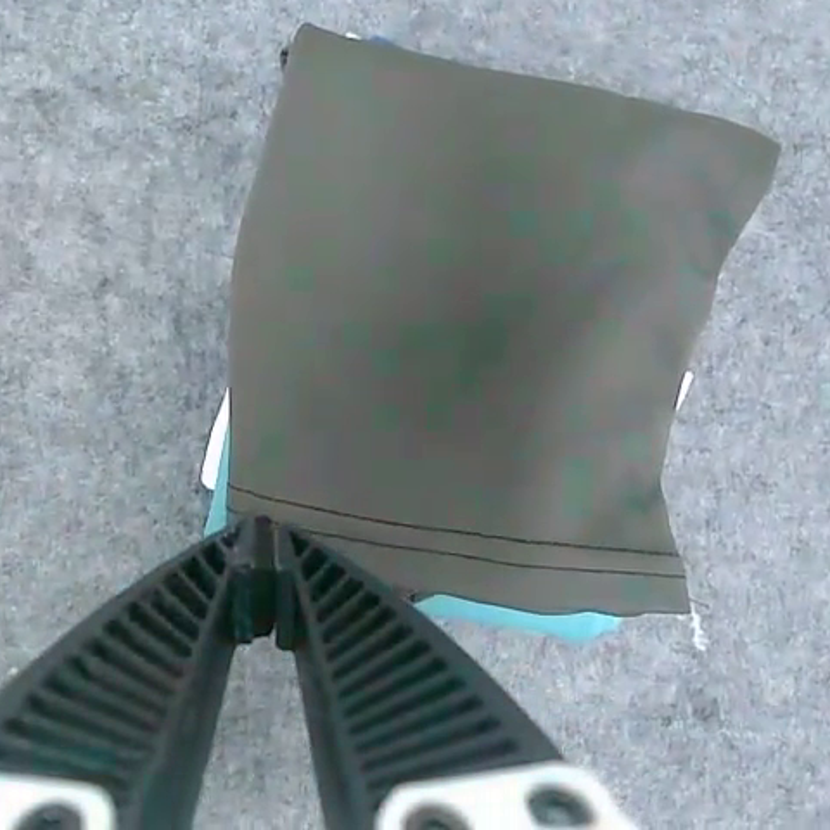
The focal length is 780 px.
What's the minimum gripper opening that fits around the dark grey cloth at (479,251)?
14.5 centimeters
